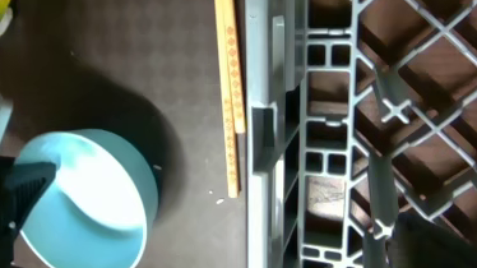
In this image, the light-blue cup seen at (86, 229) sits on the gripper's left.
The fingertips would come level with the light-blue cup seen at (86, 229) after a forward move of 20.0 centimeters.
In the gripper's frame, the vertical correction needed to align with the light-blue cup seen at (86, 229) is 17.5 centimeters down.
